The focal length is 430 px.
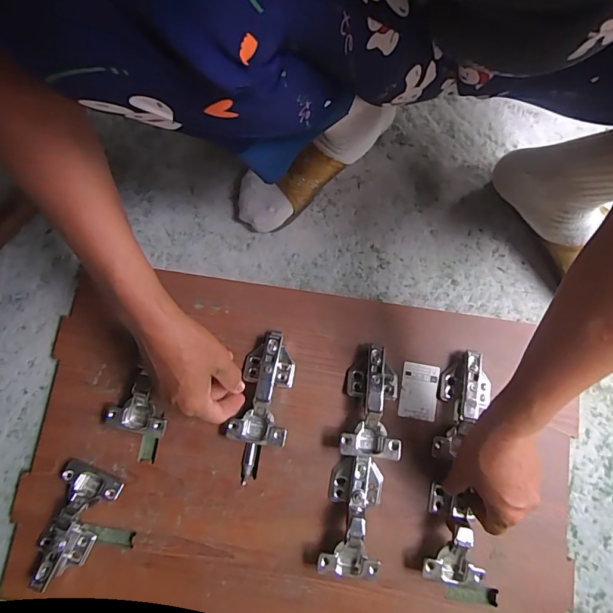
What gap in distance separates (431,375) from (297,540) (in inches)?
8.75

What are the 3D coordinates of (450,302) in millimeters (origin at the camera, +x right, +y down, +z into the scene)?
(172, -5, 506)

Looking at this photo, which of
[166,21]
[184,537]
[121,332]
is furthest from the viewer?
[121,332]

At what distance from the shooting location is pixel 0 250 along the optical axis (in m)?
0.500

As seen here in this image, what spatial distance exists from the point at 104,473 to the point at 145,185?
13.24 inches

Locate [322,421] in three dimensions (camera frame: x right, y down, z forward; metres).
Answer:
(0.017, 0.124, 0.457)

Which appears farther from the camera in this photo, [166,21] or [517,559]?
[517,559]

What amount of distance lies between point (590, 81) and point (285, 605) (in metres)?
0.525

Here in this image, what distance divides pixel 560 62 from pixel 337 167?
24.7 cm

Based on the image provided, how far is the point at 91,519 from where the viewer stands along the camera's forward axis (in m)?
0.432

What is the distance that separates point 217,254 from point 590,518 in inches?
19.96

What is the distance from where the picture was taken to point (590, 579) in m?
0.440

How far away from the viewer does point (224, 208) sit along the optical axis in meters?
0.525

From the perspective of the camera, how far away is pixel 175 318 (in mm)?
338

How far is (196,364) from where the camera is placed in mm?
354

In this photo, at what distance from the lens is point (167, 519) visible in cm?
43.3

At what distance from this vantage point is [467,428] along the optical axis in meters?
0.439

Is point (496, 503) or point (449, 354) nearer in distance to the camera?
point (496, 503)

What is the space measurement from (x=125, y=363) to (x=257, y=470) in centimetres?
18.6

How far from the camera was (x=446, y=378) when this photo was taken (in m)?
0.466

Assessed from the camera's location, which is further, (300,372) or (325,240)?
(325,240)

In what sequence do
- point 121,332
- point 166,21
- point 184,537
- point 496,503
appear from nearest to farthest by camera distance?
point 166,21, point 496,503, point 184,537, point 121,332

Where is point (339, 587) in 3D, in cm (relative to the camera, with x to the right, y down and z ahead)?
(3.3, 27.8, 42.1)
